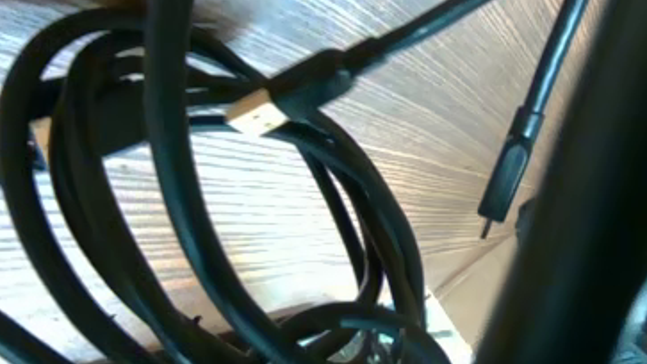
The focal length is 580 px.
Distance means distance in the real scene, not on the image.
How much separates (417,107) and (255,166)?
9.5 centimetres

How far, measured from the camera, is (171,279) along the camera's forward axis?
0.338 metres

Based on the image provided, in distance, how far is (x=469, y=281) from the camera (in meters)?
0.928

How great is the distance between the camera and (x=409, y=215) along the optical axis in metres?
0.475

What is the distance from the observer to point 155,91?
0.123 meters

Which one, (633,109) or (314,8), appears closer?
(633,109)

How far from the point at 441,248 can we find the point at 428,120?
1.215 feet

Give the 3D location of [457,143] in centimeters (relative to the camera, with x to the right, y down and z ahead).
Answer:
(9.3, -2.6, 39.2)

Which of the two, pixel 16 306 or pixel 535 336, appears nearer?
pixel 535 336

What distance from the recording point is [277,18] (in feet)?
0.651

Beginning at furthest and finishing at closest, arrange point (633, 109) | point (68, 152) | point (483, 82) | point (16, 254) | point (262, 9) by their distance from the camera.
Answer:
1. point (483, 82)
2. point (16, 254)
3. point (262, 9)
4. point (68, 152)
5. point (633, 109)

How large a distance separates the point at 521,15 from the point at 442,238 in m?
0.376

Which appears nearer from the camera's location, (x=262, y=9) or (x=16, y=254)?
(x=262, y=9)

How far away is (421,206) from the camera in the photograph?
1.554 feet

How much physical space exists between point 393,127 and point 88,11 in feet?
0.608

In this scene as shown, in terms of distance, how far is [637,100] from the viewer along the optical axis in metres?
0.044

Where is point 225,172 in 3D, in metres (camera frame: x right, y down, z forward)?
(-0.042, -0.004, 0.268)

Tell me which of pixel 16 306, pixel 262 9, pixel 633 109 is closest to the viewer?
pixel 633 109

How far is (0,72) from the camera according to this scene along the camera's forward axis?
165 millimetres

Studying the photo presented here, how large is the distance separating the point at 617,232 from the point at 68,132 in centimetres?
14.0

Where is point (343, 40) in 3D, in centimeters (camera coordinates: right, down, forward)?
(0.9, -5.4, 22.7)

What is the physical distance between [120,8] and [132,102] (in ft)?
0.084

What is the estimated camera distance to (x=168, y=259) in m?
0.312
